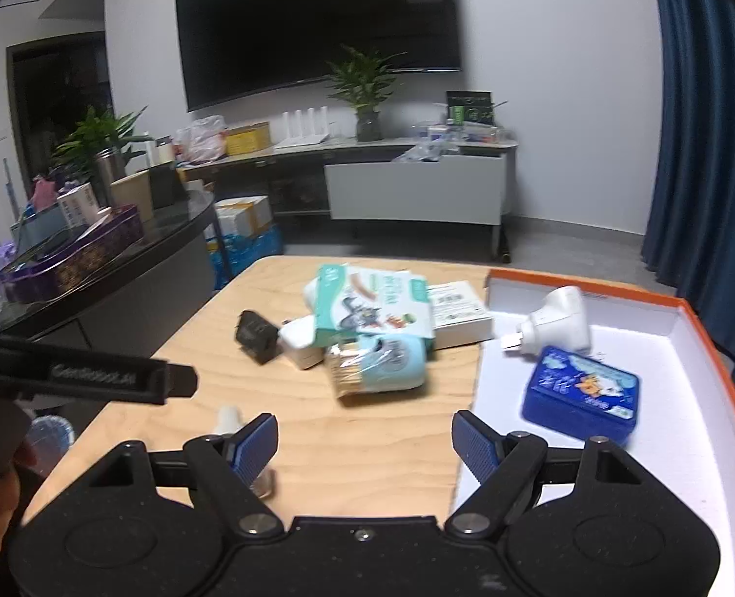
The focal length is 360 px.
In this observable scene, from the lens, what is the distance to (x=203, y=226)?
64.8cm

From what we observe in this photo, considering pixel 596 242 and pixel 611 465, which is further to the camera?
pixel 596 242

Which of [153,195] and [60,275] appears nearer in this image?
[60,275]

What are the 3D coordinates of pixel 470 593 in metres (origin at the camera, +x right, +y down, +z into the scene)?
(0.014, 0.040, 0.036)

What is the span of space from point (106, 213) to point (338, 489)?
66.9 cm

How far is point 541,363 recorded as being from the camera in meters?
0.25

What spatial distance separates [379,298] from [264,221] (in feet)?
4.05

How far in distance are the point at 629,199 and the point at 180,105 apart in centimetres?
239.8

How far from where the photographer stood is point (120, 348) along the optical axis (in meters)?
0.54

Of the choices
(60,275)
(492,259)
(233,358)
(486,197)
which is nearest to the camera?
(233,358)

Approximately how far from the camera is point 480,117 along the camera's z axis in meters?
1.31

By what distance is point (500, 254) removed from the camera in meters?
1.36

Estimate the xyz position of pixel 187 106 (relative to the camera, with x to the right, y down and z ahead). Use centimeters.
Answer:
(-97.6, -108.5, 161.9)

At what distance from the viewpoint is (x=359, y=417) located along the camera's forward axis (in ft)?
0.88

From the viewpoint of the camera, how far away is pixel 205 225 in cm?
66.1

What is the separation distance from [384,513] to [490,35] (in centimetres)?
169.3

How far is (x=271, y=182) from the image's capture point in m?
1.45
